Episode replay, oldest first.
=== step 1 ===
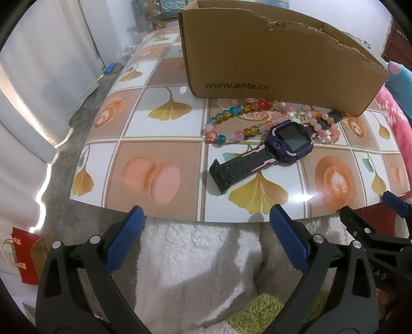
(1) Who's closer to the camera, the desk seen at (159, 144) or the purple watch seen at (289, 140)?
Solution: the purple watch
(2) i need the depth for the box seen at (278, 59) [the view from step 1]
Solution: 0.118 metres
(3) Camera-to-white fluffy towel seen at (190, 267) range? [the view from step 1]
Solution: 0.112 metres
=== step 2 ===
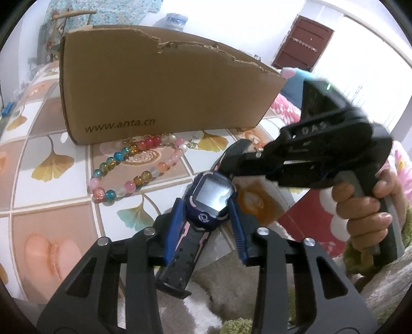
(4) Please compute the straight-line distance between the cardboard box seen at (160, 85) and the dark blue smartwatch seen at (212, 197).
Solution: 0.101 metres
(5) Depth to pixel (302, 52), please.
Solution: 1.894 metres
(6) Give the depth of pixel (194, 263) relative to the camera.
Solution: 0.086 metres
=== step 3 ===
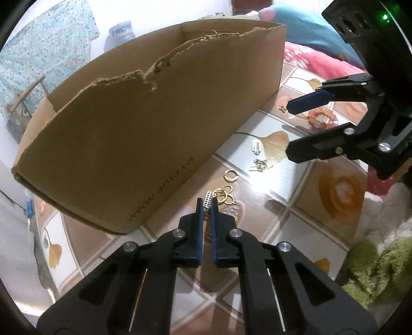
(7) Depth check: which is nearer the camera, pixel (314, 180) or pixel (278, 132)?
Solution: pixel (314, 180)
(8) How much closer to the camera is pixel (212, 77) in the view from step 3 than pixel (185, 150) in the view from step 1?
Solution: 0.049 metres
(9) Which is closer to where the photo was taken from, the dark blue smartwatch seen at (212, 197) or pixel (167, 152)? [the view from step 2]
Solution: the dark blue smartwatch seen at (212, 197)
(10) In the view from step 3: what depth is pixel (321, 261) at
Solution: 0.085 metres
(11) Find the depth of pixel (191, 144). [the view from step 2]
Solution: 0.175 metres
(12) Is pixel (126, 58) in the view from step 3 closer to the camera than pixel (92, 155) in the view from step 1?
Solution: no
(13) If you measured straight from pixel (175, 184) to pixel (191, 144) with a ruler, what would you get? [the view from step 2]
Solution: 0.054 metres
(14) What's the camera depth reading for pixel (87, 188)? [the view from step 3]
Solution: 0.066 metres
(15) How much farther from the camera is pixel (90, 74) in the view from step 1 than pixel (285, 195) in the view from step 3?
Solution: 0.798 metres
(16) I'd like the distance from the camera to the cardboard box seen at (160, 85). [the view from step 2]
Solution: 0.119 metres
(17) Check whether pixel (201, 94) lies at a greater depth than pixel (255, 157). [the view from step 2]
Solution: yes
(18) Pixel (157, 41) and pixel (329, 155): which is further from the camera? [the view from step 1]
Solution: pixel (157, 41)
